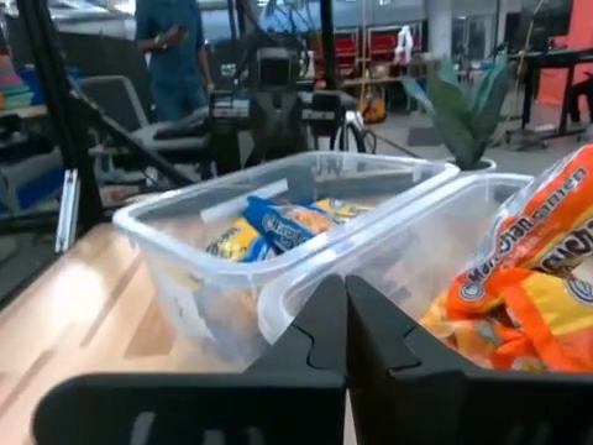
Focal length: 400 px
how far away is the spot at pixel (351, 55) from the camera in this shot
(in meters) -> 5.107 meters
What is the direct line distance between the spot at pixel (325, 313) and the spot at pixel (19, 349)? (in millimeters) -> 464 millimeters
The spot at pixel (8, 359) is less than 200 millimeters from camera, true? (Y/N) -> N
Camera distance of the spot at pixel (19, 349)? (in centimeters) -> 41.9 centimeters
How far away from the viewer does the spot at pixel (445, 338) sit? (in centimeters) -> 23.1 centimeters
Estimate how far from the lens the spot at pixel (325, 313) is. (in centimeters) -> 8.0 centimeters
